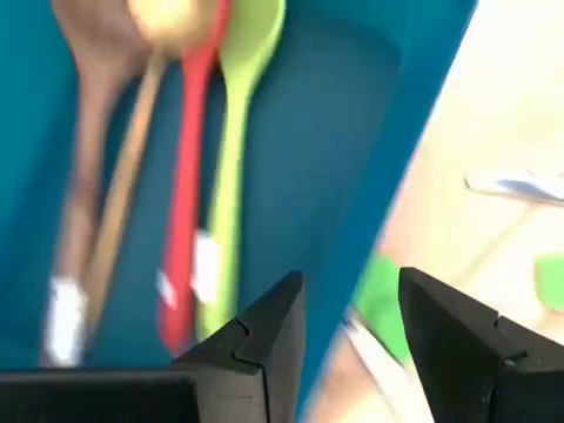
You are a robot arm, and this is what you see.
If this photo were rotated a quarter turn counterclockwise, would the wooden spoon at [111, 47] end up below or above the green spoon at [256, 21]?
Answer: below
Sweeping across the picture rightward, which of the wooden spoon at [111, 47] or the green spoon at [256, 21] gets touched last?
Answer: the green spoon
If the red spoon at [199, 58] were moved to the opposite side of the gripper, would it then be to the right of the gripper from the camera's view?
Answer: yes
